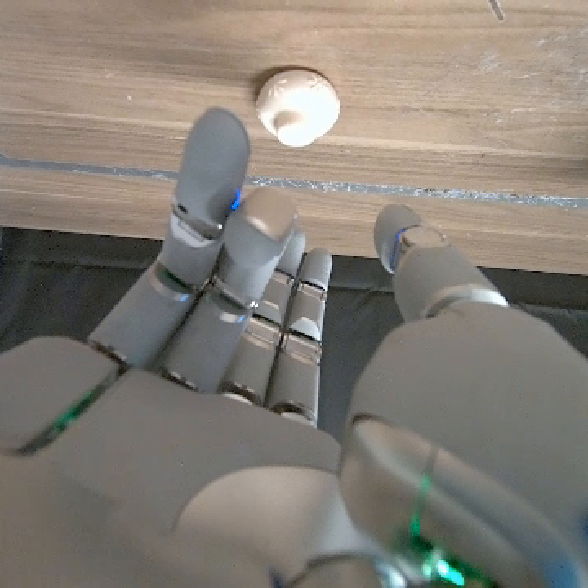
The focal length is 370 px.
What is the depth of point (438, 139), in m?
0.27
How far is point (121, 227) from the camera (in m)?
0.55
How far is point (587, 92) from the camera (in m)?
0.21
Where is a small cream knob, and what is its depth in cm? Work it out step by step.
Location: (298, 103)
Endpoints: (271, 78), (326, 133)
Size in pixels = sqrt((326 - 271)^2 + (133 - 78)^2) = 78 px
True size ≈ 4.5 cm
Distance from the camera = focal length * true size / size in pixels = 370 * 4.5 / 78 = 21.3 cm
